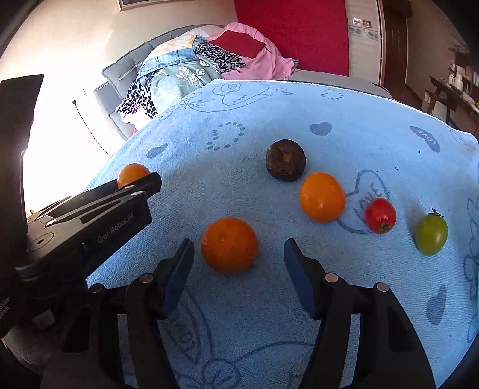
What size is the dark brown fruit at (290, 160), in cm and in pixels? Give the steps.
Real span ≈ 3.9 cm
Endpoints: (265, 160), (306, 160)
Apparent span = 306 - 265 = 41 px
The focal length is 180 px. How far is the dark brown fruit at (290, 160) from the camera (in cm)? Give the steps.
Depth = focal length * real span / apparent span = 180 * 3.9 / 41 = 17.1 cm
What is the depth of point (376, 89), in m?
1.187
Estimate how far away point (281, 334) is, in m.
0.093
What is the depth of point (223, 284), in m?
0.123
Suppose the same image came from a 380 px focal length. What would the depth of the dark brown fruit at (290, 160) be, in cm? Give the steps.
Depth = focal length * real span / apparent span = 380 * 3.9 / 41 = 36.1 cm
